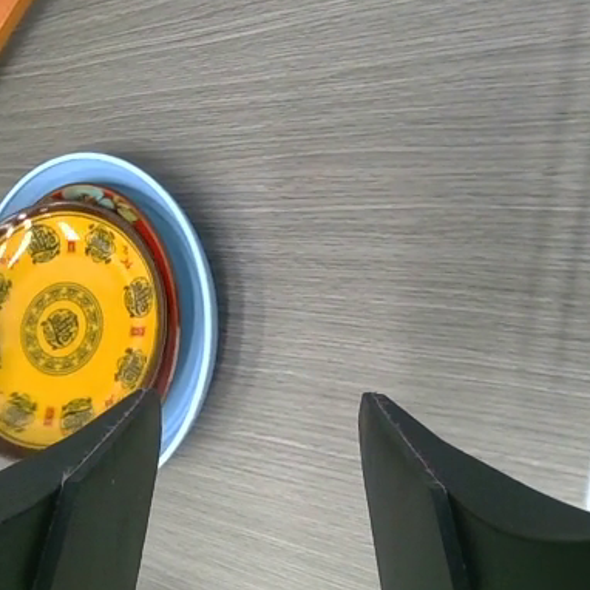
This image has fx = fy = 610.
left or right from the jaws to the yellow plate near 57,300	left
fingertip approach distance the light blue plate near 85,166 (millimeters)	207
sideways move to the light blue plate near 85,166 (millimeters)	101 to the left
forward reach from the gripper tips to the yellow plate near 57,300 (millimeters)	160
